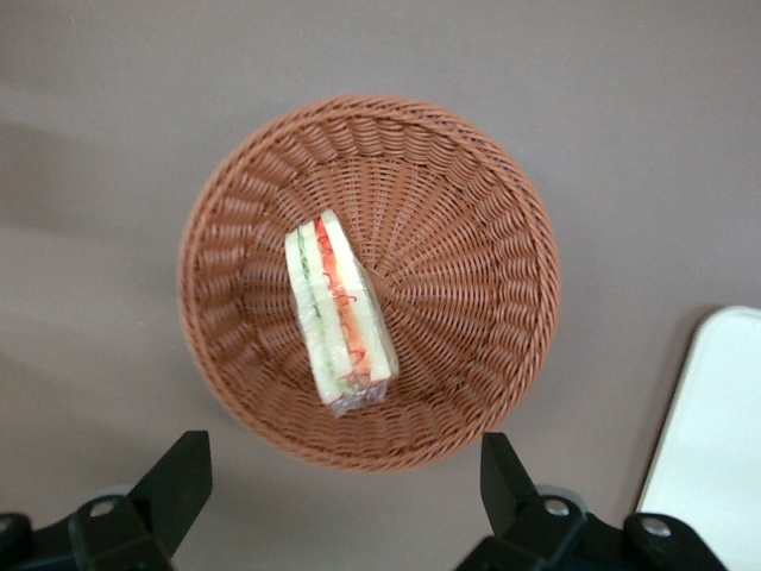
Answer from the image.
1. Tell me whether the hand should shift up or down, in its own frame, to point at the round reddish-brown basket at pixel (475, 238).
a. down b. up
b
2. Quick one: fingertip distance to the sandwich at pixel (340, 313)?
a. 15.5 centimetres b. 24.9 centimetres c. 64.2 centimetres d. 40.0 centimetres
a
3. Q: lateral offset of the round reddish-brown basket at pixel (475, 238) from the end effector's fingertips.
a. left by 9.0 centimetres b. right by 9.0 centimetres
b
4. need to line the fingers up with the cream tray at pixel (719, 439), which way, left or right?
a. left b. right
b
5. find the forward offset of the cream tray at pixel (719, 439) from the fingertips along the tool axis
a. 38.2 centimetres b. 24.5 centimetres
b
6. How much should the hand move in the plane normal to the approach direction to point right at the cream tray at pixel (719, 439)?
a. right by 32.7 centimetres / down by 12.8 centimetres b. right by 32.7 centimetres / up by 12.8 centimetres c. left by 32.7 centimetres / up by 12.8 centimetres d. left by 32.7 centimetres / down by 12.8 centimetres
a
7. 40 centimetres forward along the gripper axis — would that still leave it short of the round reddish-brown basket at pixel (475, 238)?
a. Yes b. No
b
